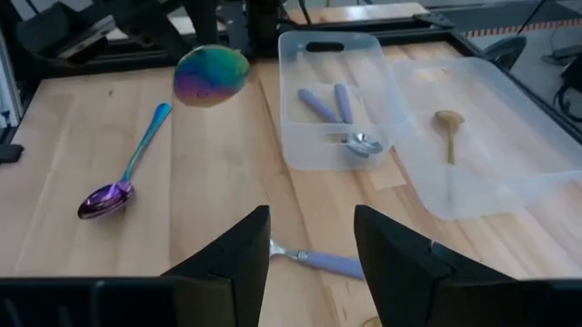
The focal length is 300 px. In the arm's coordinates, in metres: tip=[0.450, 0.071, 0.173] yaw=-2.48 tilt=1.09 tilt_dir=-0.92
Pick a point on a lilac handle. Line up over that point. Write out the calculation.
Lilac handle: pixel (340, 264)
Spot straight below the gripper: below the image
Gap right in the image ≈ 0.043 m
Gap up in the image ≈ 0.059 m
Image right, in the arm's axes = (cos(yaw), sin(yaw)) = (cos(-2.48), sin(-2.48)) = (-0.789, -0.614)
Image up, in the arm's axes = (-sin(yaw), cos(yaw)) = (0.614, -0.789)
Move = gap right × image right + gap up × image up = 0.043 × (-0.789, -0.614) + 0.059 × (0.614, -0.789) = (0.002, -0.073) m
New position = tip + move = (0.450, 0.071) + (0.002, -0.073) = (0.452, -0.002) m
Distance to move = √(0.002² + (-0.073)²) = 0.073 m
Already lined up (within 0.02 m)? 0.073 ≥ 0.02, so no
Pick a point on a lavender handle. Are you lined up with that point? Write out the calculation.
Lavender handle: pixel (340, 91)
Spot straight below the gripper: below the image
Gap right in the image ≈ 0.074 m
Gap up in the image ≈ 0.334 m
Image right, in the arm's axes = (cos(yaw), sin(yaw)) = (cos(-2.48), sin(-2.48)) = (-0.789, -0.614)
Image up, in the arm's axes = (-sin(yaw), cos(yaw)) = (0.614, -0.789)
Move = gap right × image right + gap up × image up = 0.074 × (-0.789, -0.614) + 0.334 × (0.614, -0.789) = (0.147, -0.309) m
New position = tip + move = (0.450, 0.071) + (0.147, -0.309) = (0.597, -0.238) m
Distance to move = √(0.147² + (-0.309)²) = 0.342 m
Lined up (within 0.02 m)? 0.342 ≥ 0.02, so no
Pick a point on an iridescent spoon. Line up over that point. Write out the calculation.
Iridescent spoon: pixel (110, 198)
Spot straight below the gripper: below the image
Gap right in the image ≈ -0.192 m
Gap up in the image ≈ 0.118 m
Image right, in the arm's axes = (cos(yaw), sin(yaw)) = (cos(-2.48), sin(-2.48)) = (-0.789, -0.614)
Image up, in the arm's axes = (-sin(yaw), cos(yaw)) = (0.614, -0.789)
Move = gap right × image right + gap up × image up = -0.192 × (-0.789, -0.614) + 0.118 × (0.614, -0.789) = (0.224, 0.025) m
New position = tip + move = (0.450, 0.071) + (0.224, 0.025) = (0.674, 0.096) m
Distance to move = √(0.224² + 0.025²) = 0.225 m
Already lined up (within 0.02 m)? 0.225 ≥ 0.02, so no
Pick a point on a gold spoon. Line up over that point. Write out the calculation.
Gold spoon: pixel (451, 119)
Spot straight below the gripper: below the image
Gap right in the image ≈ 0.232 m
Gap up in the image ≈ 0.278 m
Image right, in the arm's axes = (cos(yaw), sin(yaw)) = (cos(-2.48), sin(-2.48)) = (-0.789, -0.614)
Image up, in the arm's axes = (-sin(yaw), cos(yaw)) = (0.614, -0.789)
Move = gap right × image right + gap up × image up = 0.232 × (-0.789, -0.614) + 0.278 × (0.614, -0.789) = (-0.012, -0.362) m
New position = tip + move = (0.450, 0.071) + (-0.012, -0.362) = (0.438, -0.291) m
Distance to move = √((-0.012)² + (-0.362)²) = 0.362 m
Already lined up (within 0.02 m)? 0.362 ≥ 0.02, so no
